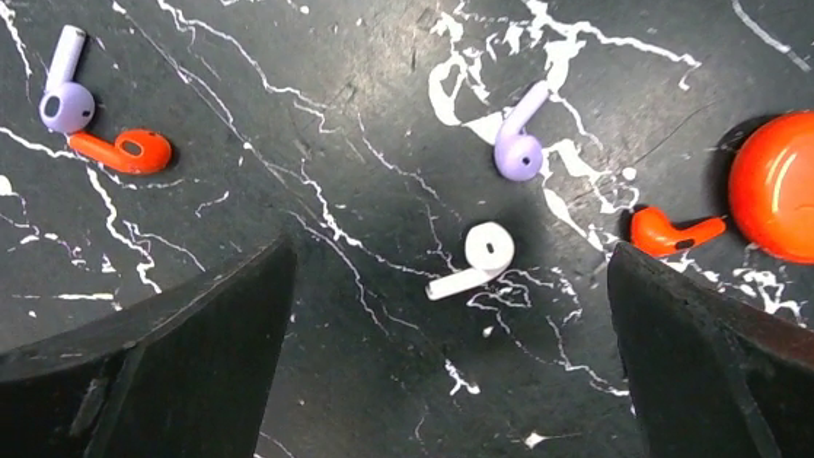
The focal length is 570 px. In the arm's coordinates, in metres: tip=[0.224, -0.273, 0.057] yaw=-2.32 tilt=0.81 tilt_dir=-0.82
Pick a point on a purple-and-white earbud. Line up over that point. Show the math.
Purple-and-white earbud: at (519, 150)
Going straight down, the gripper lands at: (441, 224)
Gap right in the picture ≈ 0.024 m
Gap up in the picture ≈ 0.025 m
Picture right, in the arm's axes = (cos(yaw), sin(yaw)) = (cos(-2.32), sin(-2.32)) = (-0.681, -0.732)
Picture up, in the arm's axes = (-sin(yaw), cos(yaw)) = (0.732, -0.681)
Move = gap right × picture right + gap up × picture up = 0.024 × (-0.681, -0.732) + 0.025 × (0.732, -0.681) = (0.002, -0.035) m
Goal = tip + move = (0.224, -0.273) + (0.002, -0.035) = (0.226, -0.308) m
Distance to move = √(0.002² + (-0.035)²) = 0.035 m
Lined up before moving (within 0.02 m)? 0.035 ≥ 0.02, so no
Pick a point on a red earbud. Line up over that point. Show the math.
Red earbud: at (656, 237)
Going straight down, the gripper lands at: (441, 224)
Gap right in the picture ≈ 0.069 m
Gap up in the picture ≈ -0.003 m
Picture right, in the arm's axes = (cos(yaw), sin(yaw)) = (cos(-2.32), sin(-2.32)) = (-0.681, -0.732)
Picture up, in the arm's axes = (-sin(yaw), cos(yaw)) = (0.732, -0.681)
Move = gap right × picture right + gap up × picture up = 0.069 × (-0.681, -0.732) + (-0.003) × (0.732, -0.681) = (-0.049, -0.048) m
Goal = tip + move = (0.224, -0.273) + (-0.049, -0.048) = (0.175, -0.321) m
Distance to move = √((-0.049)² + (-0.048)²) = 0.069 m
Lined up before moving (within 0.02 m)? 0.069 ≥ 0.02, so no
